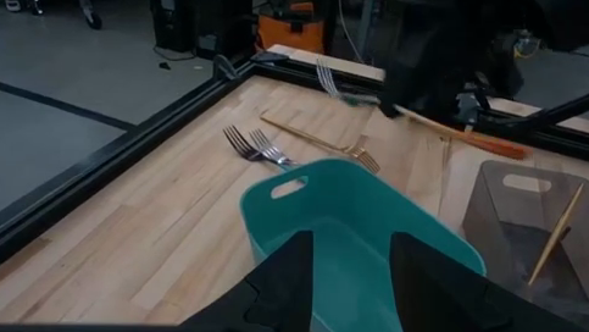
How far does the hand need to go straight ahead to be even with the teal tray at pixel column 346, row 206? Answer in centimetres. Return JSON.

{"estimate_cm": 33.3}

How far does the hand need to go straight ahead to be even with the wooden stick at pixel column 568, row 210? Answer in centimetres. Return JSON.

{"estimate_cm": 29.4}

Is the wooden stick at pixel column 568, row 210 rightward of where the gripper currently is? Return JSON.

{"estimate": true}

